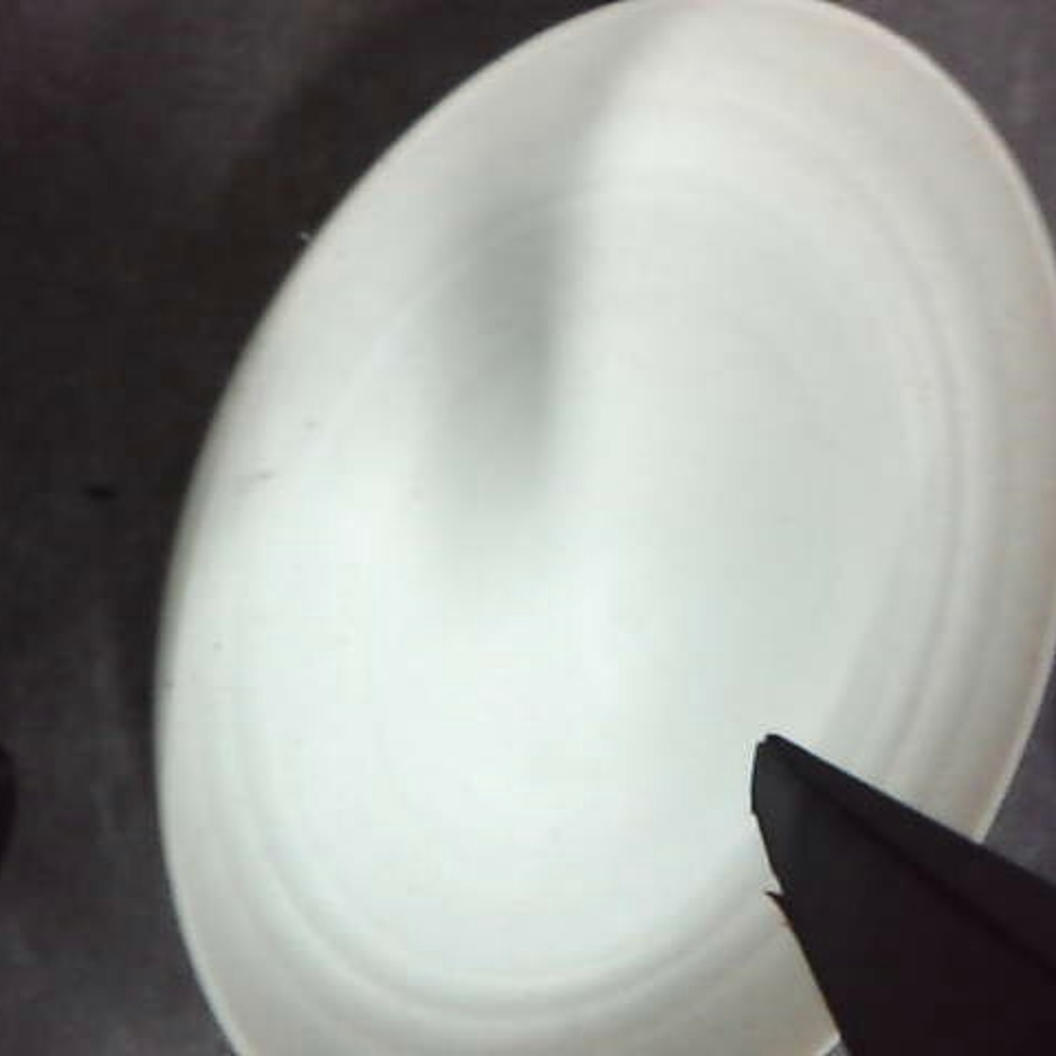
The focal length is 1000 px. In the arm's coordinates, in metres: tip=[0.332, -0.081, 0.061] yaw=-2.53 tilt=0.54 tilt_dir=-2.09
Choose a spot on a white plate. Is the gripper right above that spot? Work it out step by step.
White plate: at (639, 449)
Where the gripper would land: (276, 688)
Gap right in the picture ≈ 0.076 m
Gap up in the picture ≈ 0.035 m
Picture right, in the arm's axes = (cos(yaw), sin(yaw)) = (cos(-2.53), sin(-2.53)) = (-0.819, -0.574)
Picture up, in the arm's axes = (-sin(yaw), cos(yaw)) = (0.574, -0.819)
Move = gap right × picture right + gap up × picture up = 0.076 × (-0.819, -0.574) + 0.035 × (0.574, -0.819) = (-0.042, -0.072) m
Goal = tip + move = (0.332, -0.081) + (-0.042, -0.072) = (0.290, -0.153) m
Length of the move = √((-0.042)² + (-0.072)²) = 0.083 m
Lined up (within 0.02 m)? 0.083 ≥ 0.02, so no
